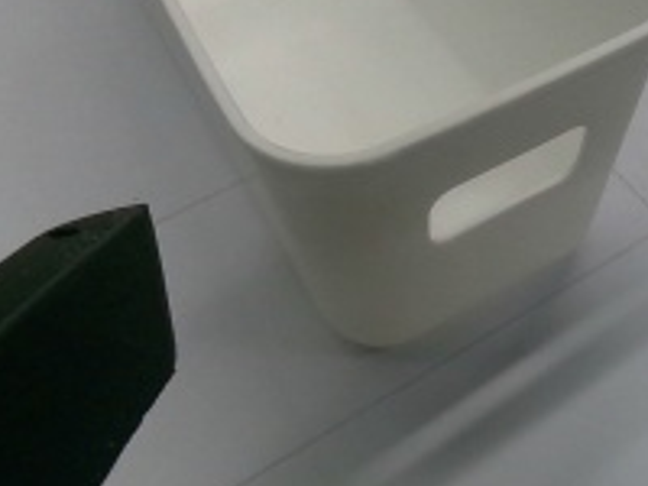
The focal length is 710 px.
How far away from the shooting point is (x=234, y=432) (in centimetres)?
20.1

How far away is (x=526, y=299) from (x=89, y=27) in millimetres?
205

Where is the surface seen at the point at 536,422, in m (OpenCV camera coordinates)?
(0.058, 0.050, 0.185)

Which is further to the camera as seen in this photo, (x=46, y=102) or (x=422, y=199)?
(x=46, y=102)

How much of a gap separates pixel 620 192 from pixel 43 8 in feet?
0.782

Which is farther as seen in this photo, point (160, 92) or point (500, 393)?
point (160, 92)

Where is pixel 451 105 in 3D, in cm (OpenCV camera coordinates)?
(4.6, -4.9, 24.9)

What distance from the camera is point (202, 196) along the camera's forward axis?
0.248 metres

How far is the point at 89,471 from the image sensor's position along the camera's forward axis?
0.264 ft

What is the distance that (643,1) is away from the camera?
148 millimetres

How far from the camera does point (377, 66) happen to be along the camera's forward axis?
26.5 cm

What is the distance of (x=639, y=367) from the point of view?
0.187 metres

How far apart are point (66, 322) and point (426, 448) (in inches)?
5.17

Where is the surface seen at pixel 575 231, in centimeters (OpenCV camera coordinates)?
(7.2, -0.4, 19.3)

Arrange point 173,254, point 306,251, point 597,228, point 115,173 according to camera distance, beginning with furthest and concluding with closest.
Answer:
1. point 115,173
2. point 173,254
3. point 597,228
4. point 306,251

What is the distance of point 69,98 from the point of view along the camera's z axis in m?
0.283

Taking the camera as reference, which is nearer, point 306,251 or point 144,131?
point 306,251

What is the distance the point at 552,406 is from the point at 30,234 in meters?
0.175

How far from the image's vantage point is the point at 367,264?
0.155m

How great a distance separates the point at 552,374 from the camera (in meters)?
0.191

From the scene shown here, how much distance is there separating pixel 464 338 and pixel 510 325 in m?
0.014

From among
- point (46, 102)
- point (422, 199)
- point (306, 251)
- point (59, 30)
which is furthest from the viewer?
point (59, 30)
